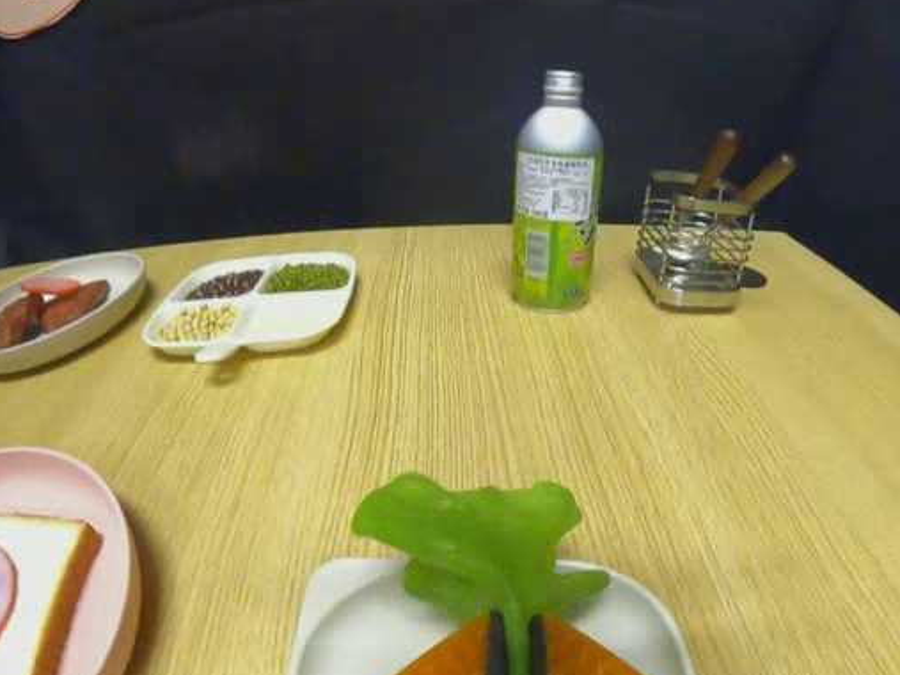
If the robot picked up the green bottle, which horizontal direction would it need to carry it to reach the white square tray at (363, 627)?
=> left
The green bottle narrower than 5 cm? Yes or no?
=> no
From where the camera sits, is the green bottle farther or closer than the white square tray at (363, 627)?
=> farther
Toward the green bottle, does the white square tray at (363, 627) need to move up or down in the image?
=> up
